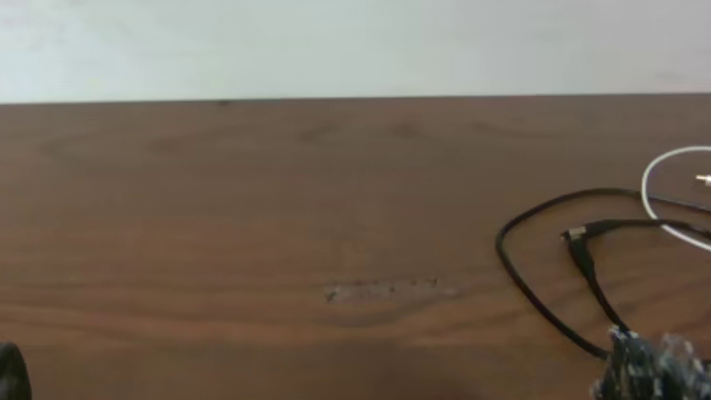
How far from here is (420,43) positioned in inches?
23.33

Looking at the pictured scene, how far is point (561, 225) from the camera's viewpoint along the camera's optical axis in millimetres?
429

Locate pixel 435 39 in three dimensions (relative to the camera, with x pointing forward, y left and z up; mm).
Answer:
(593, -81, 163)

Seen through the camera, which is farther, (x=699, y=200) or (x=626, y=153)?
(x=626, y=153)

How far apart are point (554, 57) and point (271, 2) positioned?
0.974 feet

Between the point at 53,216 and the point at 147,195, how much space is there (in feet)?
0.234

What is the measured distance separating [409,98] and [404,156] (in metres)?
0.132

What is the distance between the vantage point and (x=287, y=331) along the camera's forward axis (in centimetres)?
33.0

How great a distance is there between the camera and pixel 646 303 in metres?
0.363

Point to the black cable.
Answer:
(575, 236)

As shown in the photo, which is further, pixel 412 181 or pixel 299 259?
pixel 412 181

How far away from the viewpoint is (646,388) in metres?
0.088

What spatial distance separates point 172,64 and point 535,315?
0.431 meters

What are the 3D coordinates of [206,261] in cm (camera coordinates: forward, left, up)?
(38.1, 10.1, -4.1)

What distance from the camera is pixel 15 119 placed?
55.7cm

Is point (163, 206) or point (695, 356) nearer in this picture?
point (695, 356)

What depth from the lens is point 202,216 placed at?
42.3 centimetres

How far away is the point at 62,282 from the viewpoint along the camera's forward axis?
0.357 metres
